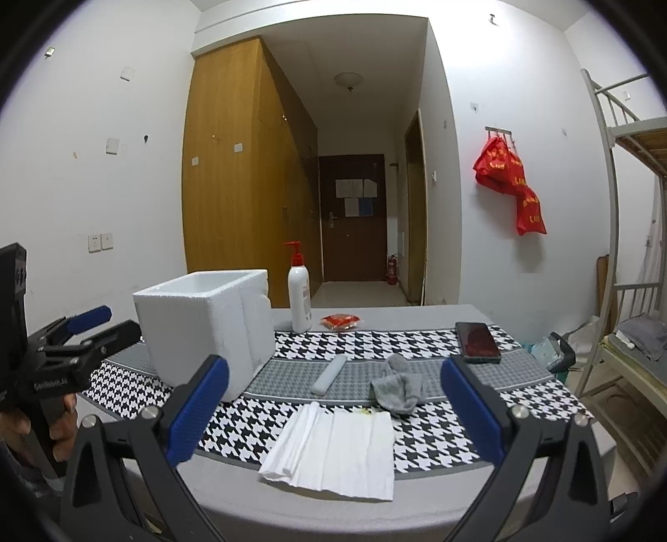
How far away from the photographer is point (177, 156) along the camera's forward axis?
1422 mm

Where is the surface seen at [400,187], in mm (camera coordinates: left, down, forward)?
(-895, -1288, 3178)

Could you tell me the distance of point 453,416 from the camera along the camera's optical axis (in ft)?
0.89

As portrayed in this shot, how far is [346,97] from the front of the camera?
2.55 meters

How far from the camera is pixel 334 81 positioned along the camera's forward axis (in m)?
2.13

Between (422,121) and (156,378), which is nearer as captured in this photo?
(156,378)

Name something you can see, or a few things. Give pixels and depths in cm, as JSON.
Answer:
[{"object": "houndstooth runner", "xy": [434, 442], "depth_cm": 23.5}]

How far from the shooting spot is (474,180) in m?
1.22

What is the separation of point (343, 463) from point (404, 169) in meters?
3.17

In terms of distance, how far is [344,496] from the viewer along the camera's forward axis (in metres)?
0.18

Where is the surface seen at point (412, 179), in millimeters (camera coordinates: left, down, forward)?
(-891, -1175, 2625)

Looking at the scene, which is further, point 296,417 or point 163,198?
point 163,198

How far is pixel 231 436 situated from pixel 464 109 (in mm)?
1752

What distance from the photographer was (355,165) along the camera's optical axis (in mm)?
3704

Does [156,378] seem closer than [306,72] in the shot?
Yes

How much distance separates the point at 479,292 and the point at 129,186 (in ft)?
7.10

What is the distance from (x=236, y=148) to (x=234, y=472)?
1730 millimetres

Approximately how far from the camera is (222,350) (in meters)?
0.30
